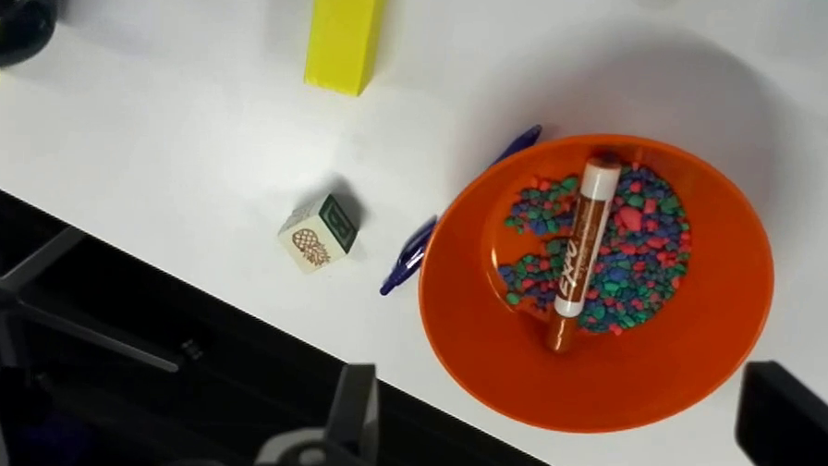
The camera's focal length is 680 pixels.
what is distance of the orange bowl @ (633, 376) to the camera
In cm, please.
39.8 centimetres
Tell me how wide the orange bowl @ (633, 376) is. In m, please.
0.174 metres
